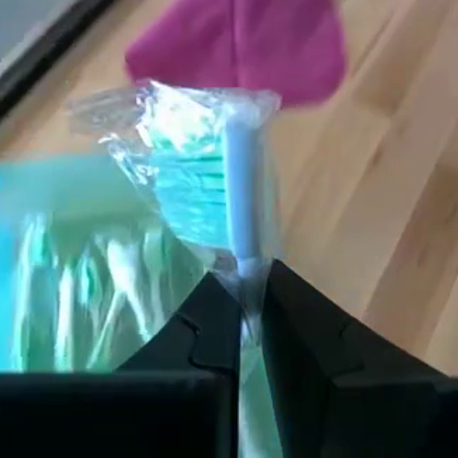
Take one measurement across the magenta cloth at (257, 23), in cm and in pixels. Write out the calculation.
Actual size ≈ 15.4 cm
Edges: (170, 7), (341, 39)
Size in pixels = sqrt((341 - 170)^2 + (39 - 7)^2) = 174 px
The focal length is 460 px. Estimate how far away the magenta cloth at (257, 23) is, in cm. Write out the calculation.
Distance from the camera = focal length * actual size / size in pixels = 460 * 15.4 / 174 = 40.7 cm
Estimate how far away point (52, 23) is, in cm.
40.8
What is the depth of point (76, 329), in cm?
28.9
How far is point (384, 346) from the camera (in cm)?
6.6
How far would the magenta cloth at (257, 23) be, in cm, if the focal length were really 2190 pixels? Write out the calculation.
Distance from the camera = focal length * actual size / size in pixels = 2190 * 15.4 / 174 = 193.8 cm
